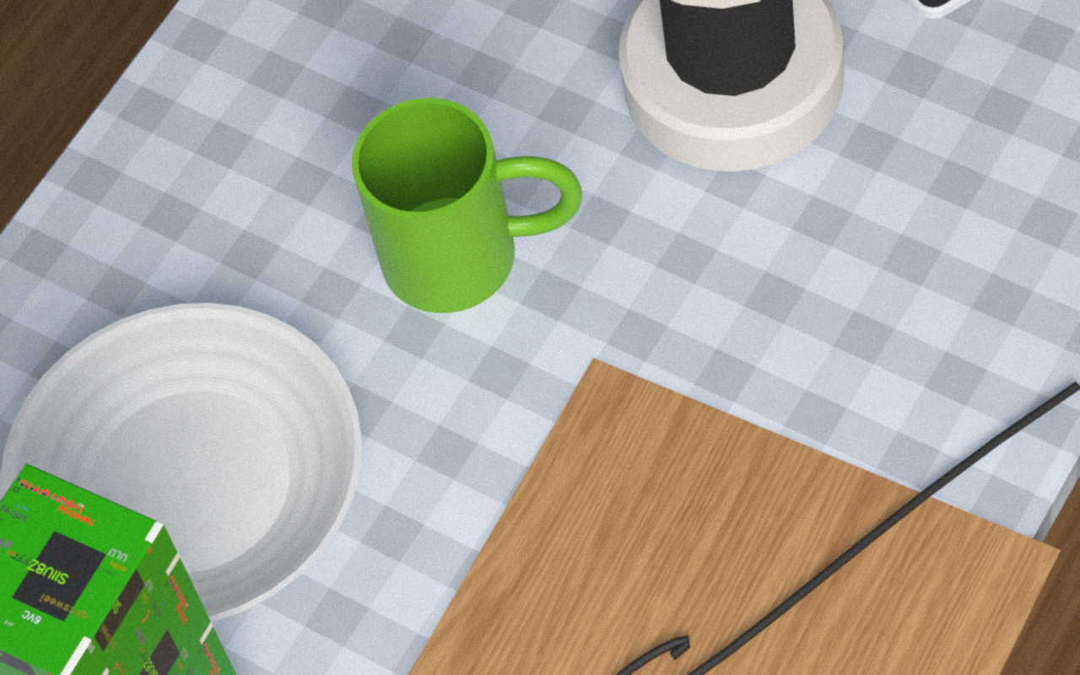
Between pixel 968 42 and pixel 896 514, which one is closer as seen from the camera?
pixel 896 514

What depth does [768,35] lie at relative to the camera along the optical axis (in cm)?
140.5

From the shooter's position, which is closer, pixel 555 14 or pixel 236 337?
pixel 236 337

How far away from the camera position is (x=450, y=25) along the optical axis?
1.517 m

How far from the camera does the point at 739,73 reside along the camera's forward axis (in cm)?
142.0

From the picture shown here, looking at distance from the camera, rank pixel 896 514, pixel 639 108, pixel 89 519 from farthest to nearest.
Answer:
pixel 639 108, pixel 896 514, pixel 89 519

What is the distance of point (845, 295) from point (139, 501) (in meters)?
0.342

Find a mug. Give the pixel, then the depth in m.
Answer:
(434, 175), 1.442 m

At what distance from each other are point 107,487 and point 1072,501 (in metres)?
0.851

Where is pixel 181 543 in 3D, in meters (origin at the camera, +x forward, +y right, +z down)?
(1.382, -0.164, 0.094)

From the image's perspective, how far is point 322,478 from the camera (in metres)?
1.380

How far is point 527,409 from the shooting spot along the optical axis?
4.600 ft

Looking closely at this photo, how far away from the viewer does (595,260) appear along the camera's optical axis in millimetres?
1439

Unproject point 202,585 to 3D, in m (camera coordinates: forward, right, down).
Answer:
(1.365, -0.153, 0.112)

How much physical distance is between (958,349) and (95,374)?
0.402m

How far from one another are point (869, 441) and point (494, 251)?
0.642 feet

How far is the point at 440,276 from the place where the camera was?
1.404 meters

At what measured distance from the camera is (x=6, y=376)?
1.442m
